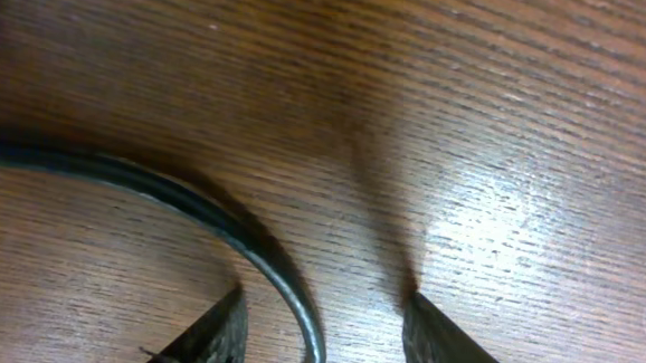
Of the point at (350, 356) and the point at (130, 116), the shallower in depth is the point at (130, 116).
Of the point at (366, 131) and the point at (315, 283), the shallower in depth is the point at (366, 131).
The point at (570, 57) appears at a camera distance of 6.6 cm.
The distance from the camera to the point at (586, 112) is 7.1 cm.
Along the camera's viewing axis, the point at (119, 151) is 7.6 cm out.
